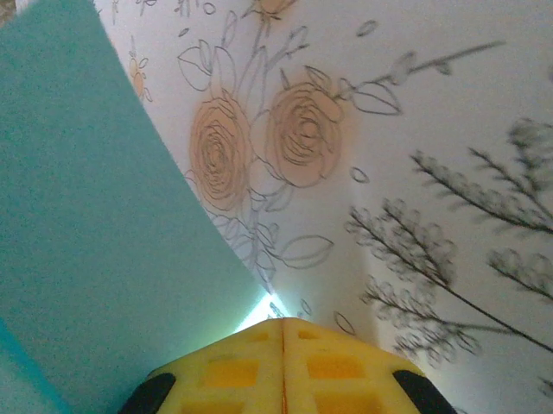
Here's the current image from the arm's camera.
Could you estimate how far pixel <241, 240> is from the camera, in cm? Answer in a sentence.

Along the camera's viewing axis, pixel <241, 240> is 11.3cm out.

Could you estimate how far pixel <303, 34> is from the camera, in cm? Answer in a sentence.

Along the camera's viewing axis, pixel <303, 34> is 8.1cm out.

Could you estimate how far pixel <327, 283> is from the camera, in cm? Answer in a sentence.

Along the camera's viewing axis, pixel <327, 283> is 8.6cm out.

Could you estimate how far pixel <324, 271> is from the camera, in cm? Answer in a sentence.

Along the camera's viewing axis, pixel <324, 271> is 8.6cm out.

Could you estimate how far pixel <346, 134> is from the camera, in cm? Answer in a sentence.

Along the camera's viewing axis, pixel <346, 134> is 7.5cm out.

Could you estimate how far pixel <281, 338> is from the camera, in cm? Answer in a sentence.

Along the camera's viewing axis, pixel <281, 338> is 7.7cm out.

